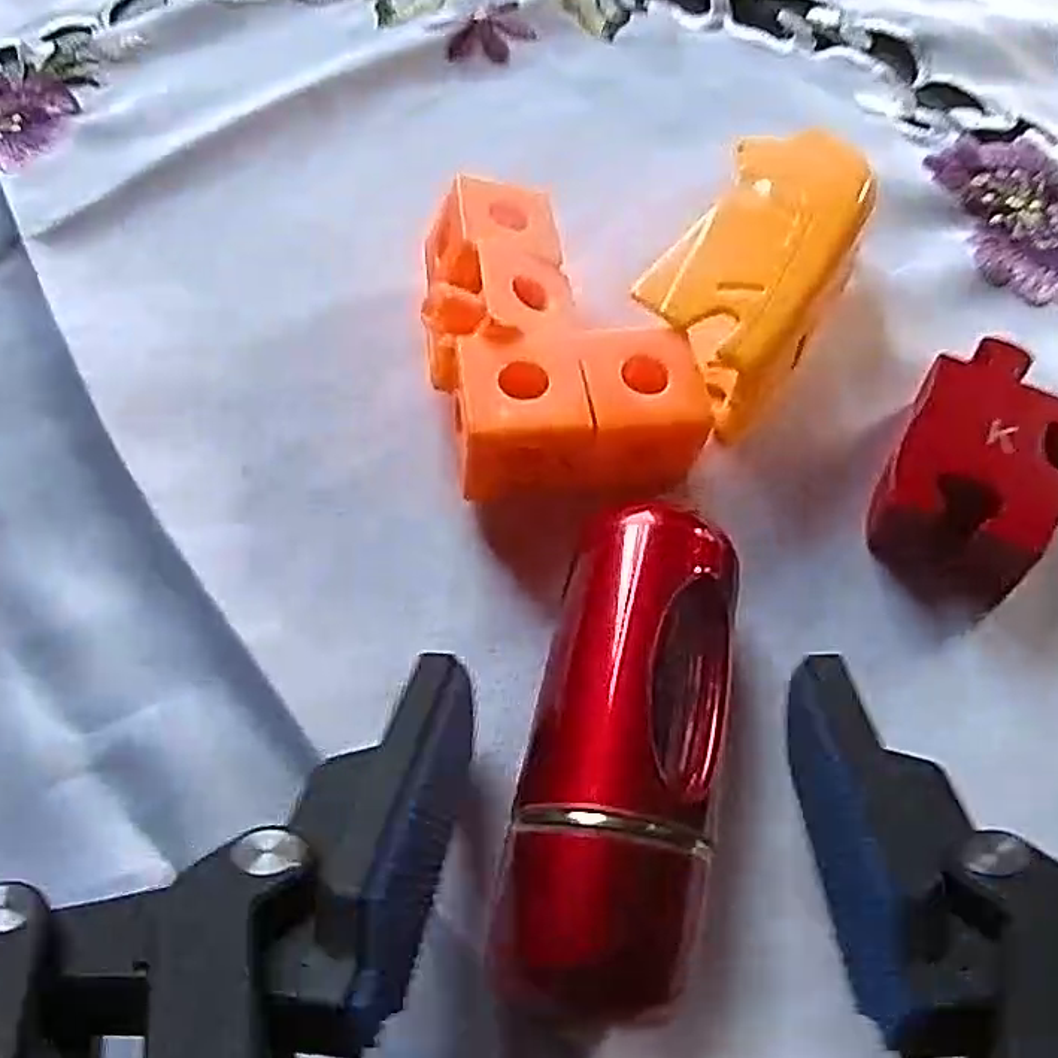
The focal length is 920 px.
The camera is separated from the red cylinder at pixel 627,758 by 108 mm.
